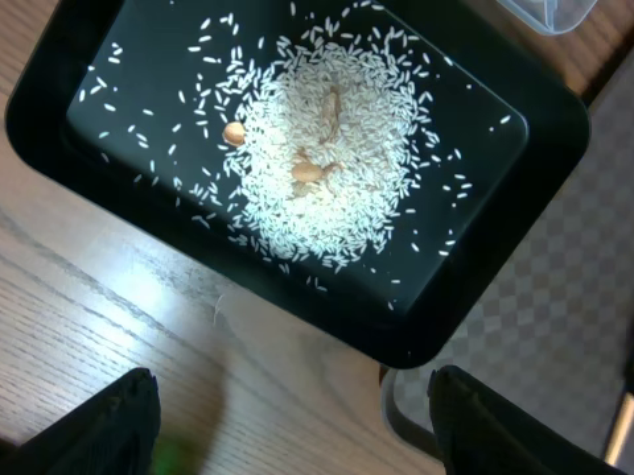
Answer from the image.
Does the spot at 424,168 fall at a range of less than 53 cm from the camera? yes
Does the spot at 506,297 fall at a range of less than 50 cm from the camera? yes
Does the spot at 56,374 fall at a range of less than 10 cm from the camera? no
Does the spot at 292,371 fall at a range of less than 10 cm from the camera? no
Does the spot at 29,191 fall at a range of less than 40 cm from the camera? yes
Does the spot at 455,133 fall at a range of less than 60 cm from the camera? yes
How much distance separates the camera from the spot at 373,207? 27.8 cm
